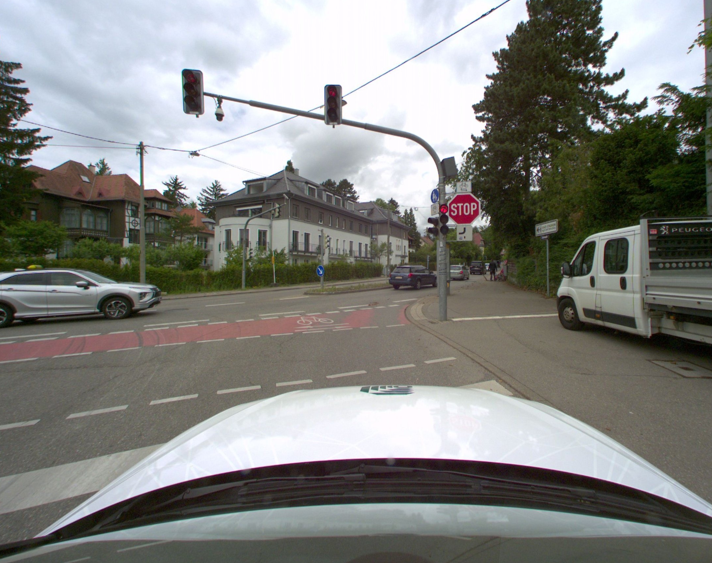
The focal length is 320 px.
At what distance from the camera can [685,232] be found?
4626 mm

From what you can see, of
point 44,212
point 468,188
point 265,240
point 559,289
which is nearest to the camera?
point 559,289

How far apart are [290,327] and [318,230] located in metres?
33.6

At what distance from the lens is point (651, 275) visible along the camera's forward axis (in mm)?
4764

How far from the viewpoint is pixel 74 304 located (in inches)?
409

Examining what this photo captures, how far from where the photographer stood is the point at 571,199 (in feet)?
42.0

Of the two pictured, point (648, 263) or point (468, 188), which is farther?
point (468, 188)

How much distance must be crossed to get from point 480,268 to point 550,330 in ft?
123

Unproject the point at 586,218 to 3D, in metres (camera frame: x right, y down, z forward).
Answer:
(8.26, -2.21, 10.62)

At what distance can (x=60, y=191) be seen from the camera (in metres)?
42.6

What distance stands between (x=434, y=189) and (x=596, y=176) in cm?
504

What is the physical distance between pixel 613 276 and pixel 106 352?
931 cm

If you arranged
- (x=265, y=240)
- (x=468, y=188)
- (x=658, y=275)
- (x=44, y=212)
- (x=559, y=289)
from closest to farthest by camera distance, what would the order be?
1. (x=658, y=275)
2. (x=559, y=289)
3. (x=468, y=188)
4. (x=265, y=240)
5. (x=44, y=212)

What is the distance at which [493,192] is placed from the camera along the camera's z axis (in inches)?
680

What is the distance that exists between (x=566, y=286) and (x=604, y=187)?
3838 mm

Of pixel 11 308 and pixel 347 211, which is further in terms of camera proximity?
pixel 347 211

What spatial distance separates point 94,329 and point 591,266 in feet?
39.3

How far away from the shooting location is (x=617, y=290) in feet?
17.6

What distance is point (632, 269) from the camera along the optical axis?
4991 millimetres

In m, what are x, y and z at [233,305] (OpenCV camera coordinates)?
(-4.95, 0.95, 13.65)

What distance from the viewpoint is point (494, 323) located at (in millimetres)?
8028

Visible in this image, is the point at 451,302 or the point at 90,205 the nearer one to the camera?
the point at 451,302

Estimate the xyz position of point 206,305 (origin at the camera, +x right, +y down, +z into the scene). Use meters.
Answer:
(-6.14, 0.97, 13.88)
